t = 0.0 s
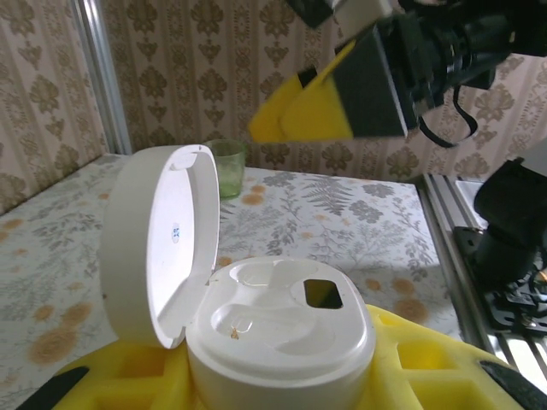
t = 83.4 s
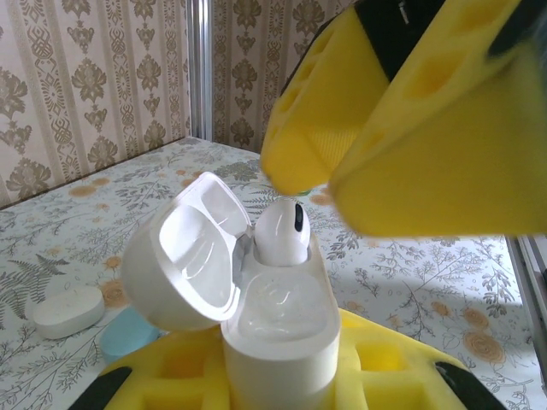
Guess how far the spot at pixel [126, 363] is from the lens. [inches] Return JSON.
{"result_in": 2.5}
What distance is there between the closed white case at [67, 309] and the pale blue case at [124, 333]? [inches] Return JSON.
{"result_in": 2.6}
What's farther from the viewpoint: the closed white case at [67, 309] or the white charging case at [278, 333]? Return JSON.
{"result": "closed white case"}
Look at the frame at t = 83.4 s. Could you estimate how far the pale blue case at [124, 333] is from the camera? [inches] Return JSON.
{"result_in": 11.7}
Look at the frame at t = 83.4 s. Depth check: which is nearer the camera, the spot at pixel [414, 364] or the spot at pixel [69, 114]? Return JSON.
{"result": "spot at pixel [414, 364]"}
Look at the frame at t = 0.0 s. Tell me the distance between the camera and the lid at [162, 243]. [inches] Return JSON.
{"result_in": 3.1}
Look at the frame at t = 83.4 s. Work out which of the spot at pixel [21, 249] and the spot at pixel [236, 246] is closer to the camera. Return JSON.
{"result": "spot at pixel [236, 246]"}
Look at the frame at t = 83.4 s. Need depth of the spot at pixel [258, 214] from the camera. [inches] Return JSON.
{"result_in": 21.3}
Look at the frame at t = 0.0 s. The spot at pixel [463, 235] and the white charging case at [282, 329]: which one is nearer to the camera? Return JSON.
{"result": "white charging case at [282, 329]"}
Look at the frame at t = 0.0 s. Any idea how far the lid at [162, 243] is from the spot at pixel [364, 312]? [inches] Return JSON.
{"result_in": 1.9}
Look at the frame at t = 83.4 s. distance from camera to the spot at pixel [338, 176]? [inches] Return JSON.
{"result_in": 2.6}
